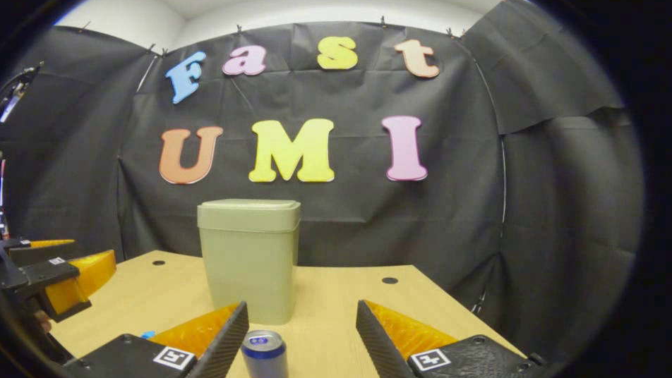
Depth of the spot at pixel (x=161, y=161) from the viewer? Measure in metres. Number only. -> 0.820
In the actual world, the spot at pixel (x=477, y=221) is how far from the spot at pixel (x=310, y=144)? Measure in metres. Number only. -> 0.807
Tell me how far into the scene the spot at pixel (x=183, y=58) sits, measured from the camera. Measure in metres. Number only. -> 0.869
